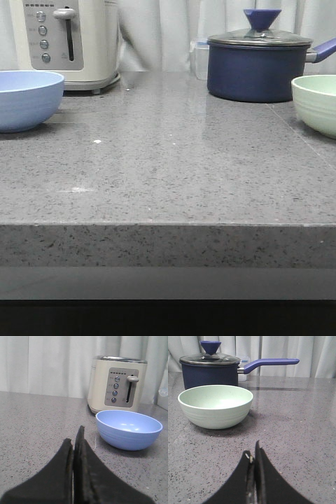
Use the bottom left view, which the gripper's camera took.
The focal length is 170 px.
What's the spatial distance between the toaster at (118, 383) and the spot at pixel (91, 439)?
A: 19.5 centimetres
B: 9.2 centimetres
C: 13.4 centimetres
A
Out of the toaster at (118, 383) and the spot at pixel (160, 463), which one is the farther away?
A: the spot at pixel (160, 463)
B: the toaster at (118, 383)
B
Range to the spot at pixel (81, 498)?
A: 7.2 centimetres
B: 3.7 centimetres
A
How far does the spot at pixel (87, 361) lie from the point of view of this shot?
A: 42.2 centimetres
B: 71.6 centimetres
B
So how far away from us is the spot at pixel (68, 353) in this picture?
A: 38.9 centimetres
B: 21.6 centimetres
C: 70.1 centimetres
C
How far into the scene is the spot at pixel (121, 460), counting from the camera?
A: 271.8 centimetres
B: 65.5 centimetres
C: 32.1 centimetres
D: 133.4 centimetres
C
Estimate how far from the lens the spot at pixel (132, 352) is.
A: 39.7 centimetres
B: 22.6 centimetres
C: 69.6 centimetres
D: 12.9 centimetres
C
